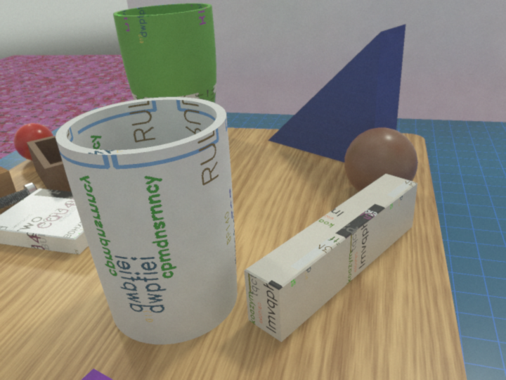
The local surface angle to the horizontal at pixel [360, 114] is 90 degrees.
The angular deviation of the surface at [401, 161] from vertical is 26 degrees.
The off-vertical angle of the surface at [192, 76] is 4 degrees.
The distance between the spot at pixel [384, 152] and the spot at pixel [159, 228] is 0.20m.
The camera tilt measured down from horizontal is 28 degrees.
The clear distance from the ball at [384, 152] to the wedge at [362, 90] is 0.02m.
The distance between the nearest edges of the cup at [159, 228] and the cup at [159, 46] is 0.18m.
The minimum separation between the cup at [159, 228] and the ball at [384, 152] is 0.12m.
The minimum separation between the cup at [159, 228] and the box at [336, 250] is 0.01m.
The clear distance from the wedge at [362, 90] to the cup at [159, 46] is 0.07m.
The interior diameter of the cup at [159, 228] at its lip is 0.07m.
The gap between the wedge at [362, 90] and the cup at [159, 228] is 0.18m.
